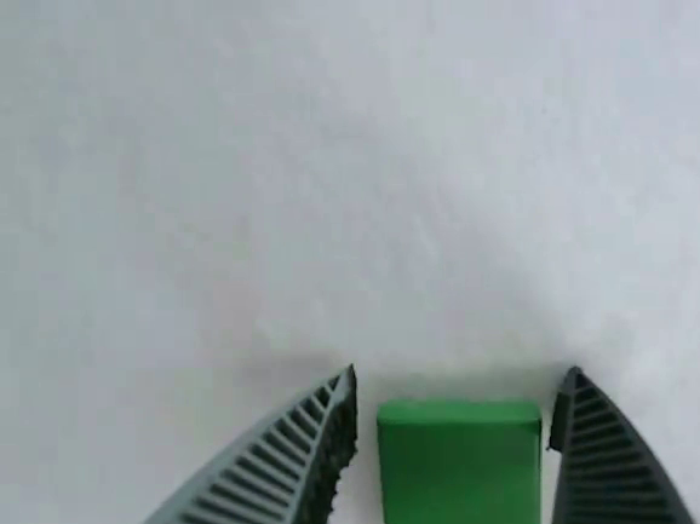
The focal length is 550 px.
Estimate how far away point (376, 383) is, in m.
0.12
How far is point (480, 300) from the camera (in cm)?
11.6
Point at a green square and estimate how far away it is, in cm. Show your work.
Pixel: (458, 478)
Endpoints: (381, 477), (541, 479)
Size in the image = √((541 − 381)² + (479 − 477)²) = 160 px
Actual size ≈ 3.4 cm
Distance = focal length × actual size ÷ size in the image = 550 × 3.4 ÷ 160 = 11.7 cm
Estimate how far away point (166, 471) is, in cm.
13.6
